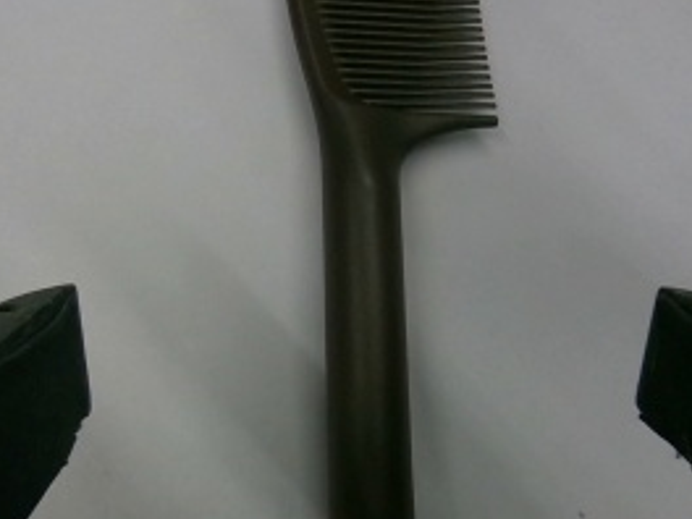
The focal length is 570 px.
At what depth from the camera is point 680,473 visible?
0.146m

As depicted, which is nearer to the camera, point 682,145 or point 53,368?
point 53,368

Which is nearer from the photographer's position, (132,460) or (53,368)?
(53,368)

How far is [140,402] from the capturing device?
0.135 m

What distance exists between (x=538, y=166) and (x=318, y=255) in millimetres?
62

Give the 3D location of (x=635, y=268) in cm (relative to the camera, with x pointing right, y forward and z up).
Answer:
(7.4, 15.1, -0.2)

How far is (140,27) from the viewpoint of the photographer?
0.481 feet

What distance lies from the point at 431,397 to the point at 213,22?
0.112 metres

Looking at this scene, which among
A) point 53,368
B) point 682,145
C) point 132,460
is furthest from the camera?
point 682,145

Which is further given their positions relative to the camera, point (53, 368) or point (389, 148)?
point (389, 148)

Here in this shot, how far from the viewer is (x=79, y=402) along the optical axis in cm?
8.3

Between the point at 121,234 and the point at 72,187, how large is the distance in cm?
1.8

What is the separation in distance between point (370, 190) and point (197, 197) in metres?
0.044

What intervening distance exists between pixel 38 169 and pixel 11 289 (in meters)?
0.031

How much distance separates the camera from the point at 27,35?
0.471 feet

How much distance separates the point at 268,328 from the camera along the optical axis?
0.461ft

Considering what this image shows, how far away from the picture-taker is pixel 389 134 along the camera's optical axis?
0.138 m

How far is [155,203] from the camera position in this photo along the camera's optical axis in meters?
0.142

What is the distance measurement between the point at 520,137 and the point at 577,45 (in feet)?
0.100

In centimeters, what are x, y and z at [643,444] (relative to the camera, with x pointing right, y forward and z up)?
(7.4, 14.6, -4.6)

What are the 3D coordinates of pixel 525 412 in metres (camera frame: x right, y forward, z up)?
(0.044, 0.144, -0.038)

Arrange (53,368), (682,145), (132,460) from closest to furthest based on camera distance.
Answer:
(53,368) < (132,460) < (682,145)

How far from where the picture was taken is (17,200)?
0.138 meters
